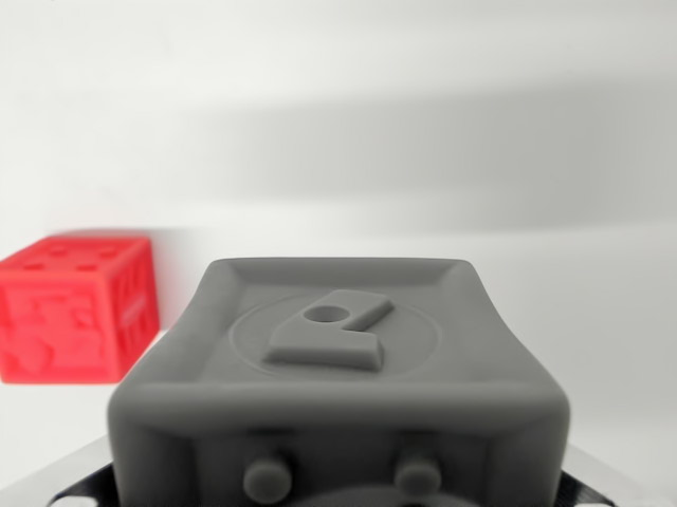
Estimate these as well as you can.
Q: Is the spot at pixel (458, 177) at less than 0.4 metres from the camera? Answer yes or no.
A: Yes
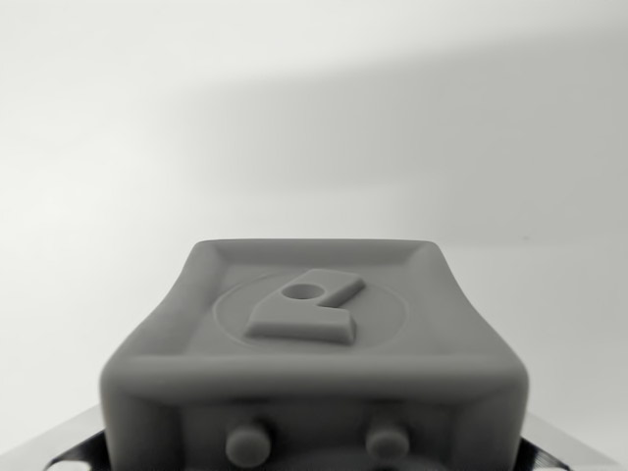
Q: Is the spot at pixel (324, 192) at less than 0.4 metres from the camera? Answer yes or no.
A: Yes
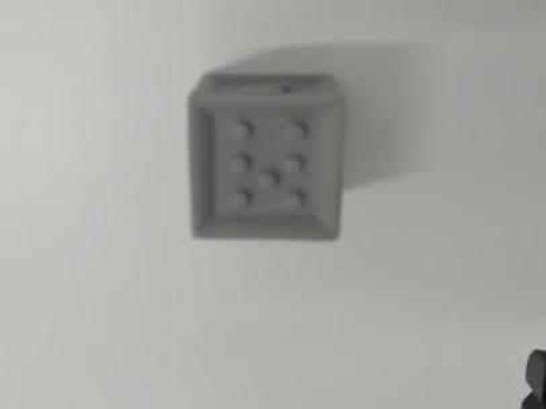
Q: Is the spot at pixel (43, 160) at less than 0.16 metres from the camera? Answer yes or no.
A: No
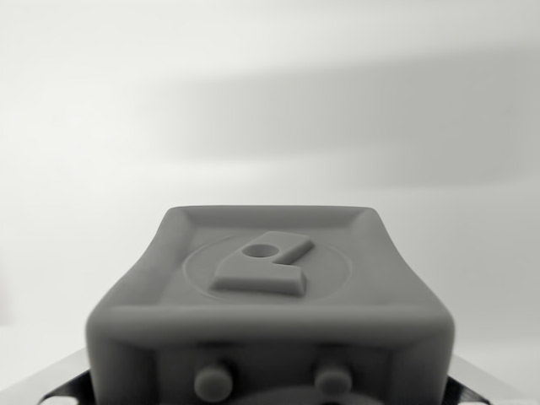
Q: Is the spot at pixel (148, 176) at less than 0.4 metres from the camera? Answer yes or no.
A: Yes
